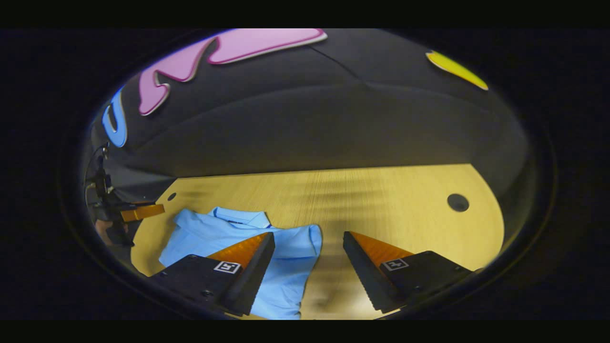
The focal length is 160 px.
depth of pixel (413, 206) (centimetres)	24.2
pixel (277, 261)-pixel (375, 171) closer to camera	pixel (277, 261)
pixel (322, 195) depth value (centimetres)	32.2
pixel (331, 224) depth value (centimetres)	26.0
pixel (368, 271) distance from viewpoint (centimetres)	7.6
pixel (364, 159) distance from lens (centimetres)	33.4
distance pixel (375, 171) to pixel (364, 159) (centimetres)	4.8
